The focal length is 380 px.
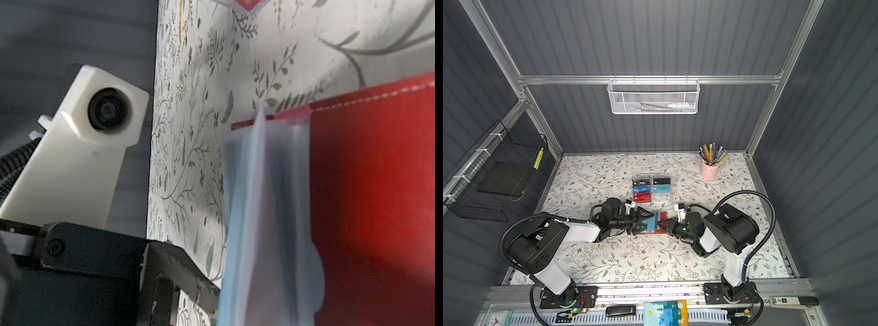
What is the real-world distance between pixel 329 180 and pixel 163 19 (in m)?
0.548

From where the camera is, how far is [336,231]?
0.356ft

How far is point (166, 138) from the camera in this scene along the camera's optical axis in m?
0.516

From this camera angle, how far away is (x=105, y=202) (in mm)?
196

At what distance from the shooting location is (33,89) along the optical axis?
0.661 m

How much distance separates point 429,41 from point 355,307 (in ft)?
0.228

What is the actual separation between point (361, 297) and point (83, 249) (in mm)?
130

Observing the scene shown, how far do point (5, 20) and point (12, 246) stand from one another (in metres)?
0.596

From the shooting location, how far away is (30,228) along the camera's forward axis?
0.178 meters

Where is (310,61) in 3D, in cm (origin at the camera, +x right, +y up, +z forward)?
(3.9, 4.0, 15.5)

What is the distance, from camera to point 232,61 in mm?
257

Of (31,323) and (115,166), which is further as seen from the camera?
(115,166)

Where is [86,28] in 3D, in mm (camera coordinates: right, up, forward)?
(-228, 220, 681)

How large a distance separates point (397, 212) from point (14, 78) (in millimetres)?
697

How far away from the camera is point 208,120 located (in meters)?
0.310

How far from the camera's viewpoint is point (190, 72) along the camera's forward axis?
387 millimetres

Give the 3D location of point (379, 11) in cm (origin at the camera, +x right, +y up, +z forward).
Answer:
(5.1, 4.4, 11.5)

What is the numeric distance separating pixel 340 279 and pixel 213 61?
0.750 ft

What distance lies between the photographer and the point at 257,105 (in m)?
0.208
